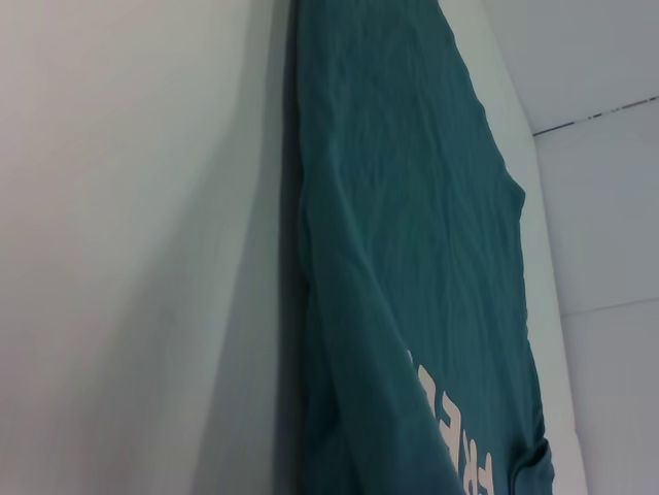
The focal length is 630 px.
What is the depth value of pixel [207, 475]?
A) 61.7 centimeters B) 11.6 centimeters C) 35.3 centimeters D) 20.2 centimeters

D

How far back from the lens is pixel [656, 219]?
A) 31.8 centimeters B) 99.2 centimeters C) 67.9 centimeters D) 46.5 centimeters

B

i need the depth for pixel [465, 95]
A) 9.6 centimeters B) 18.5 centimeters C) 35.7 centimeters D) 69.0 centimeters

D

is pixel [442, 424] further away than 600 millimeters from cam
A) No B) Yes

A

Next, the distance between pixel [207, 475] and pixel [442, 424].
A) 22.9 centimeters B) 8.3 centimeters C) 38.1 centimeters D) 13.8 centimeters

A

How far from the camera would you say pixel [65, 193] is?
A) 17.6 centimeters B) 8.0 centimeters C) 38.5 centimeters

A

